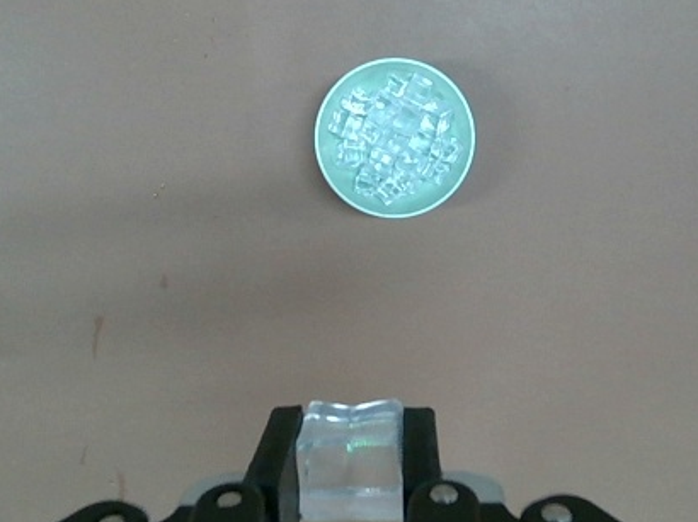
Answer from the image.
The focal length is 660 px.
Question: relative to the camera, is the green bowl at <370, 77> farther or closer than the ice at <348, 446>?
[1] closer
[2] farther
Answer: 2

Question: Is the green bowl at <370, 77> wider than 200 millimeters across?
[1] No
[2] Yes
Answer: 1

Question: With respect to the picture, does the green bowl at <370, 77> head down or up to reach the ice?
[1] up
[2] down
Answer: 2

